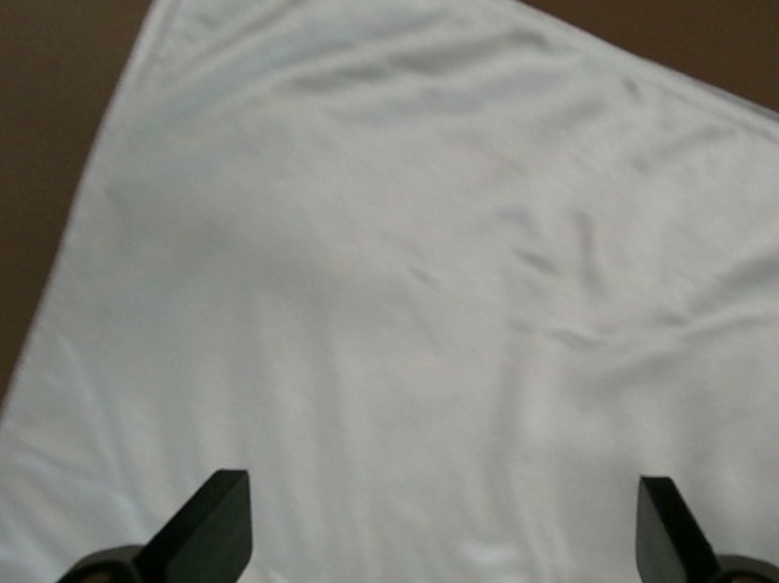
Judging by eye, the cloth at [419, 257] is 36.2 cm from the camera.
In the tool frame, the up-or-down offset from the tool line to the cloth is 4.4 cm up.
The lateral correction needed for the cloth is to the left.
